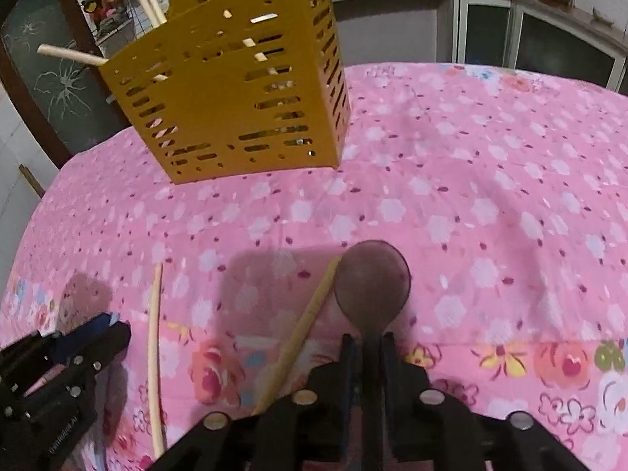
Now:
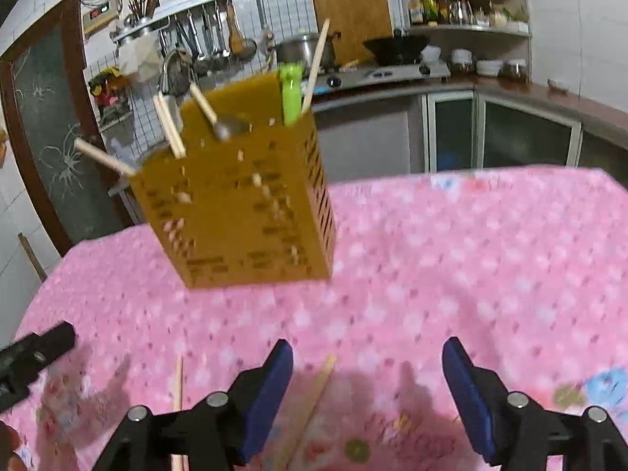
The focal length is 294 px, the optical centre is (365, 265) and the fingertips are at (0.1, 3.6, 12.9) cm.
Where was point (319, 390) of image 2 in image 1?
[316, 306]
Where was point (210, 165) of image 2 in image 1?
[192, 33]
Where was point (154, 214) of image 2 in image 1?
[131, 101]
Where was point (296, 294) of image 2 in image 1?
[296, 182]
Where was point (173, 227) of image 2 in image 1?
[152, 113]
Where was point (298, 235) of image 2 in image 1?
[300, 109]
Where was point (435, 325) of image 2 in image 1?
[467, 233]
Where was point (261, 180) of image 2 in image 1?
[255, 45]
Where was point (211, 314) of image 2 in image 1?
[195, 211]
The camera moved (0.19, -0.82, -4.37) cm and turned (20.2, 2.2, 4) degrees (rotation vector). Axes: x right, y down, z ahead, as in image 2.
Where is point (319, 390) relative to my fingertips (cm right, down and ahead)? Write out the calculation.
Same point in image 1: (316, 306)
Lens distortion: too large to triangulate
Depth by eye ~ 16.8 cm
Right of the camera ~ -2.9 cm
Down from the camera ~ 7.8 cm
From the fingertips = (right, down, depth) - fingertips = (-2.9, 7.8, 16.8) - (0.1, 3.6, 12.9) = (-3.0, 4.2, 3.9) cm
Between the fingers? no
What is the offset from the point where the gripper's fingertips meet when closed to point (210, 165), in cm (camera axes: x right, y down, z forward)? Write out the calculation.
Same point in image 1: (192, 33)
Lens distortion: too large to triangulate
Depth by eye ~ 17.5 cm
Right of the camera ~ -10.8 cm
Down from the camera ~ -6.9 cm
From the fingertips = (right, down, depth) - fingertips = (-10.8, -6.9, 17.5) - (0.1, 3.6, 12.9) = (-10.9, -10.5, 4.6) cm
Between the fingers? no
